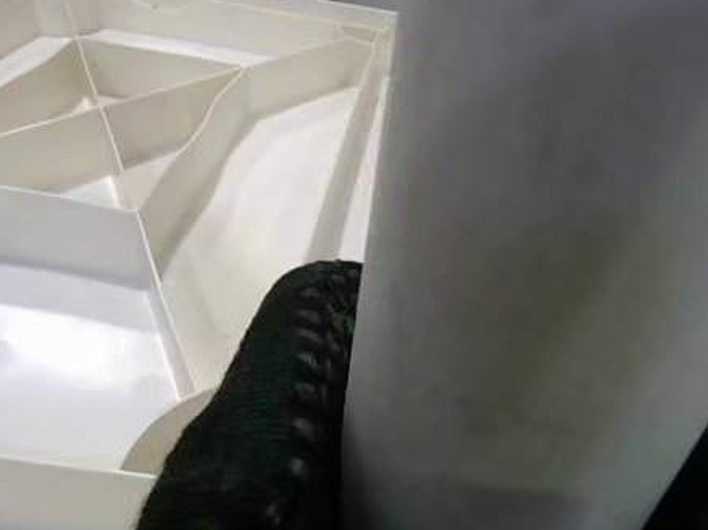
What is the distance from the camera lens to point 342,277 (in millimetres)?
78

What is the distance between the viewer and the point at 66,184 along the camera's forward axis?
0.882ft

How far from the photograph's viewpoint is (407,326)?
0.05m

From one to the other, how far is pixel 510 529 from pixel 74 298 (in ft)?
0.63

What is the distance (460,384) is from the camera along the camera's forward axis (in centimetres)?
5.2

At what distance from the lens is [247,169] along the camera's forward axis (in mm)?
315

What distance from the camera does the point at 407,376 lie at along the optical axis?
0.05 meters

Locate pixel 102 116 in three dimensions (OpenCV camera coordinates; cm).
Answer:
(-10.4, -6.2, 27.9)

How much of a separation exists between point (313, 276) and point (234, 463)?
27 millimetres

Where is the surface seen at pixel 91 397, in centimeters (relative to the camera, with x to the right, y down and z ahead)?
(-7.4, 3.7, 19.1)

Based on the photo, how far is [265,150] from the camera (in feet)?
1.09

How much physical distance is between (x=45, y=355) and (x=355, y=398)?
0.553 ft

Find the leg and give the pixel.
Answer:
(570, 197)

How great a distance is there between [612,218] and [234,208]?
247 mm

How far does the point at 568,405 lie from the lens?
51 mm
